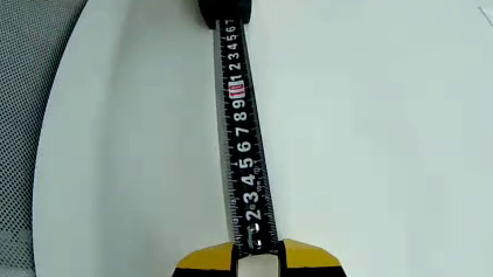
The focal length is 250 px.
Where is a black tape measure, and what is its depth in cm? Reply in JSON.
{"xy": [250, 201], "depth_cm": 12.8}
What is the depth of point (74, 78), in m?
0.184
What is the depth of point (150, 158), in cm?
15.3
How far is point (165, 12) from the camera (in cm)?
21.1
